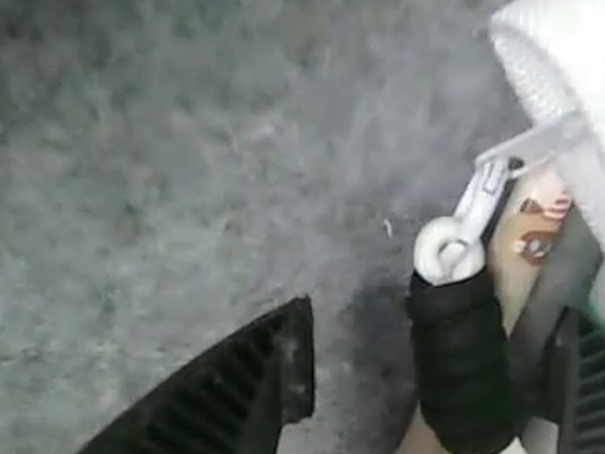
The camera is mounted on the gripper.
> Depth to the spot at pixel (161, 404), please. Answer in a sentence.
The depth of the spot at pixel (161, 404) is 10.6 cm.
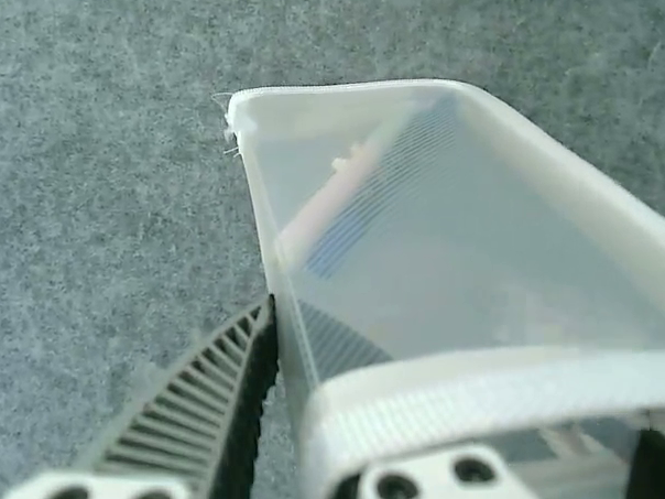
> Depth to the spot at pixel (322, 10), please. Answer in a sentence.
The depth of the spot at pixel (322, 10) is 25.1 cm.
